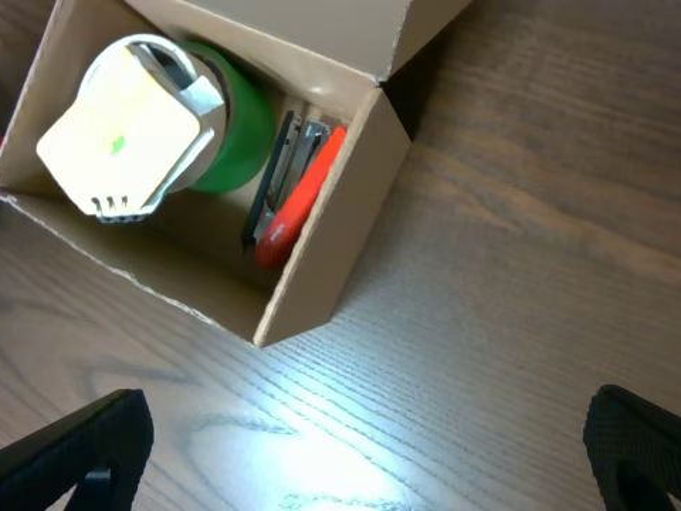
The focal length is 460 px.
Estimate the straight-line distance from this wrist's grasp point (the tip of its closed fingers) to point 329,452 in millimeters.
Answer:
236

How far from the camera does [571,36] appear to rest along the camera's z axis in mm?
270

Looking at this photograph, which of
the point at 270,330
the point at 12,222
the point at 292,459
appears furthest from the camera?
the point at 12,222

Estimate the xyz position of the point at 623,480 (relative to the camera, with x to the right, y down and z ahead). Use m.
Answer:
(0.050, 0.040, 0.078)

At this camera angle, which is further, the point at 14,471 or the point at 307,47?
the point at 307,47

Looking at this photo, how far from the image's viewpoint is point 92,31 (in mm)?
267

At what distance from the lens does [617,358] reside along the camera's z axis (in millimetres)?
259

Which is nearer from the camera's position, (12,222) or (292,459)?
(292,459)

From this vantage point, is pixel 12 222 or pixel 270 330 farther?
pixel 12 222

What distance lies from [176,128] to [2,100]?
282mm

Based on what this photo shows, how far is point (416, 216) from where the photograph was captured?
0.970 feet

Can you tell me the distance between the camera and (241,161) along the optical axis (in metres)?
0.295

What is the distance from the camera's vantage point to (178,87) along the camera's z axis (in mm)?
251

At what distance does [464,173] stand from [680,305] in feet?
0.475

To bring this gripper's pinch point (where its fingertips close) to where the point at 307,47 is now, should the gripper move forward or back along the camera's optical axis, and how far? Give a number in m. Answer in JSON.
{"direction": "forward", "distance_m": 0.116}

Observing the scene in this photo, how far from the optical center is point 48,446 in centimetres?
7.0

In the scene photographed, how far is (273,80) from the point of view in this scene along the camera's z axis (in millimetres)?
299

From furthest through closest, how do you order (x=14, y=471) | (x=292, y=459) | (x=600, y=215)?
1. (x=292, y=459)
2. (x=600, y=215)
3. (x=14, y=471)

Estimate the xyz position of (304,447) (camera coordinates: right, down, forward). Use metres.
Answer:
(-0.024, 0.131, 0.314)

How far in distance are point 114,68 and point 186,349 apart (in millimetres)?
195

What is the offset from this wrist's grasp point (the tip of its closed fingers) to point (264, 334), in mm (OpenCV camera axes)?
(-38, 1, 113)

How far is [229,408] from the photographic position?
0.332 meters

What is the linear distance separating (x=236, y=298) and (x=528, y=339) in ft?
0.584

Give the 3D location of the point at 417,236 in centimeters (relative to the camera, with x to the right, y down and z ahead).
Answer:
(5.0, -1.2, 29.5)

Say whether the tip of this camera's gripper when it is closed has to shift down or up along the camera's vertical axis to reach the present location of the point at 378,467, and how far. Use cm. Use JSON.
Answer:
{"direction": "down", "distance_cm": 10.4}

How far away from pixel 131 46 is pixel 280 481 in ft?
0.935

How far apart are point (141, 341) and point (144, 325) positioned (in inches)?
0.48
